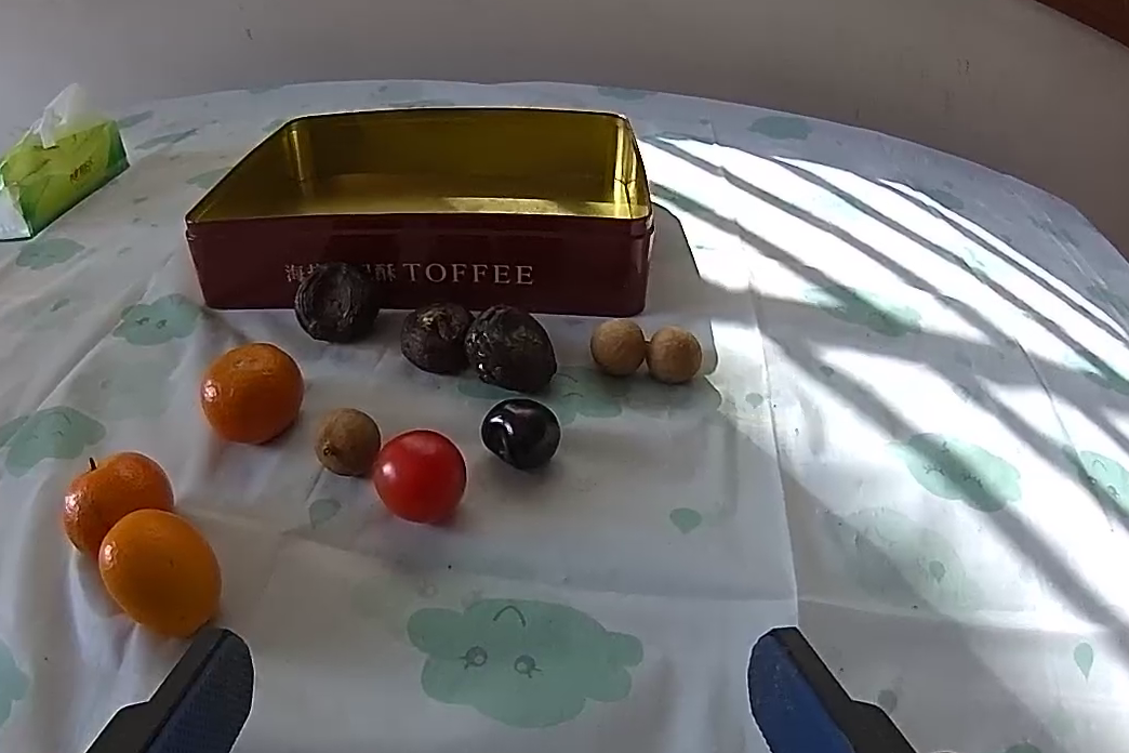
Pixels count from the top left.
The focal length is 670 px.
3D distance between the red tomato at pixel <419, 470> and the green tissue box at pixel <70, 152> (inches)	19.4
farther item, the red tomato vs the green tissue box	green tissue box
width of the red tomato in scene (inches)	1.2
